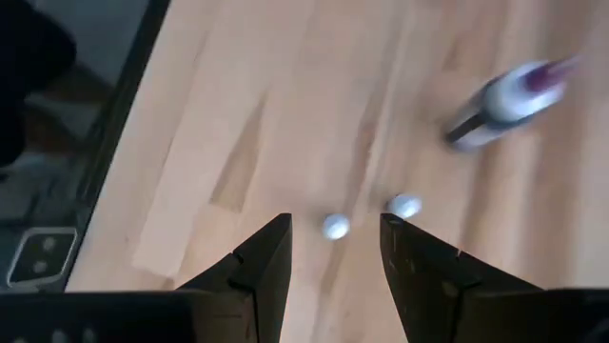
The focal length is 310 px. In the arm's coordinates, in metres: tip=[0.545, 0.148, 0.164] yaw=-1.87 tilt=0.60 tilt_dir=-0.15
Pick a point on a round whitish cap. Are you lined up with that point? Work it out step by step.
Round whitish cap: pixel (337, 220)
Where the gripper would land, going straight down: (339, 235)
Error right in the image ≈ -0.001 m
Error up in the image ≈ 0.010 m
Image right, in the arm's axes = (cos(yaw), sin(yaw)) = (cos(-1.87), sin(-1.87)) = (-0.295, -0.956)
Image up, in the arm's axes = (-sin(yaw), cos(yaw)) = (0.956, -0.295)
Move = error right · image right + error up · image up = -0.001 · (-0.295, -0.956) + 0.010 · (0.956, -0.295) = (0.010, -0.002) m
Target = tip + move = (0.545, 0.148) + (0.010, -0.002) = (0.555, 0.146) m
Distance to move = √(0.010² + (-0.002)²) = 0.010 m
Lined up (within 0.02 m)? 0.010 < 0.02, so yes
